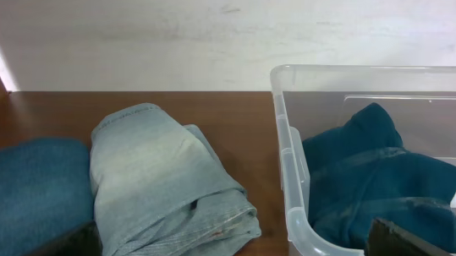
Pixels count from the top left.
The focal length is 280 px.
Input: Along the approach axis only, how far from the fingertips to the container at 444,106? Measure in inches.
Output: 10.6 in
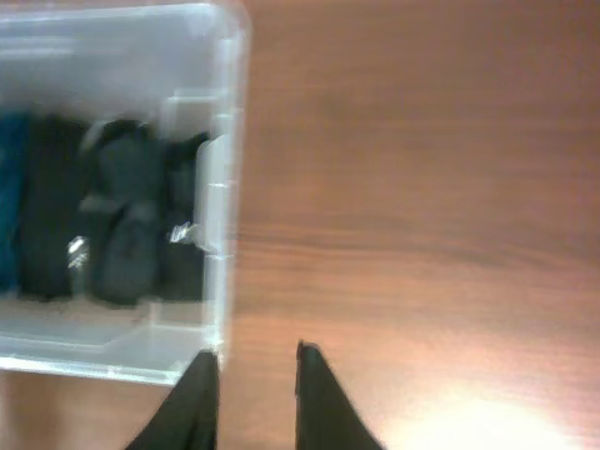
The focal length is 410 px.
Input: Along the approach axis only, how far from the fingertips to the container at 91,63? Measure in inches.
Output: 13.1 in
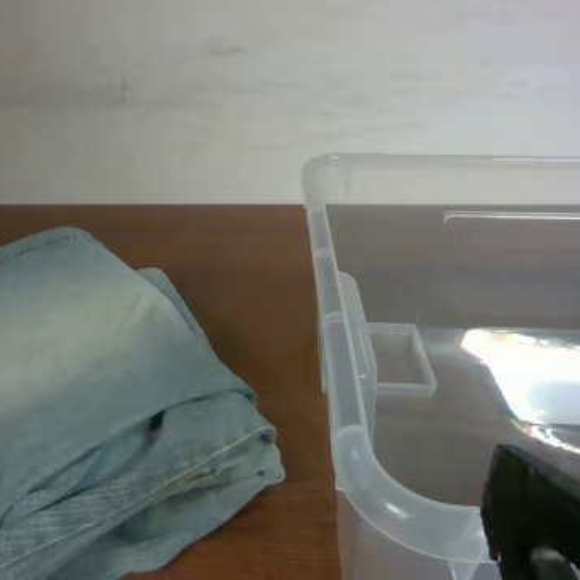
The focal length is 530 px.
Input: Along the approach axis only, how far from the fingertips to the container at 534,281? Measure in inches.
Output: 10.7 in
